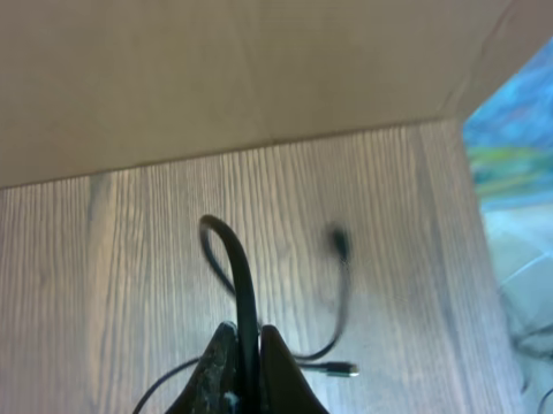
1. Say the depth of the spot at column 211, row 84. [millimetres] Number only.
268
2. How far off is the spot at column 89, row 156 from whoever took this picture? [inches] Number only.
14.6
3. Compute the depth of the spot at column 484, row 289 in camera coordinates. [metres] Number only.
0.363
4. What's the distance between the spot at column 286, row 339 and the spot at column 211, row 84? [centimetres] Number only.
25.4
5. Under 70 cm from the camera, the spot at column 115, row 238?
Yes
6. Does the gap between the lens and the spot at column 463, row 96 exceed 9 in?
Yes
